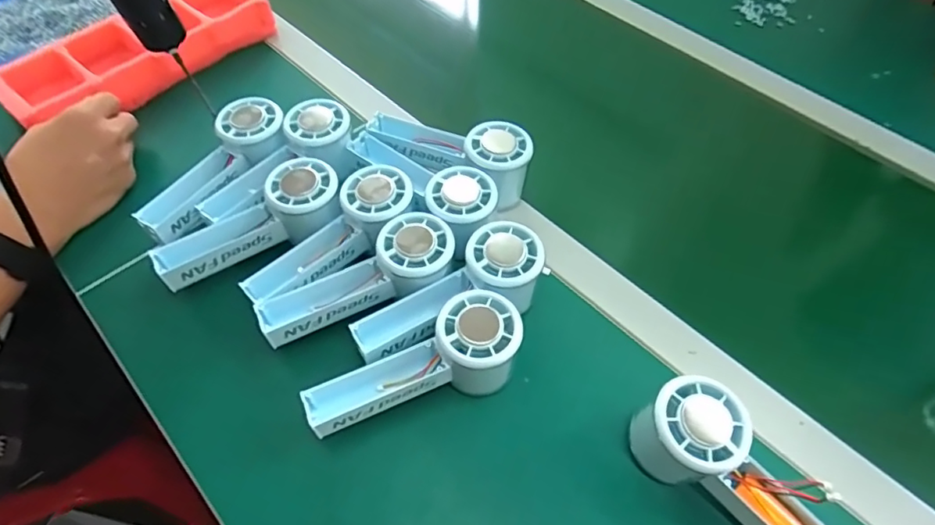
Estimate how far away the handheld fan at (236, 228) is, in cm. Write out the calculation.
Opposite edges: (165, 284), (334, 171)
True size ≈ 16.7 cm
Apparent size = √((334 - 165)² + (284 - 171)²) = 203 px
Focal length ≈ 540 px
Depth = focal length × true size / apparent size = 540 × 16.7 / 203 = 44.4 cm
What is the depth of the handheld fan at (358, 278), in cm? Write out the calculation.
Opposite edges: (259, 327), (451, 231)
True size ≈ 16.3 cm
Apparent size = √((451 - 259)² + (327 - 231)²) = 215 px
Depth = focal length × true size / apparent size = 540 × 16.3 / 215 = 40.9 cm
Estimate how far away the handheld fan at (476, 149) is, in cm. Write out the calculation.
Opposite edges: (373, 116), (520, 199)
True size ≈ 15.2 cm
Apparent size = √((520 - 373)² + (199 - 116)²) = 169 px
Depth = focal length × true size / apparent size = 540 × 15.2 / 169 = 48.6 cm
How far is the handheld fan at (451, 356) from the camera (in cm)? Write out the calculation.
Opposite edges: (319, 438), (520, 313)
True size ≈ 16.5 cm
Apparent size = √((520 - 319)² + (438 - 313)²) = 237 px
Depth = focal length × true size / apparent size = 540 × 16.5 / 237 = 37.6 cm
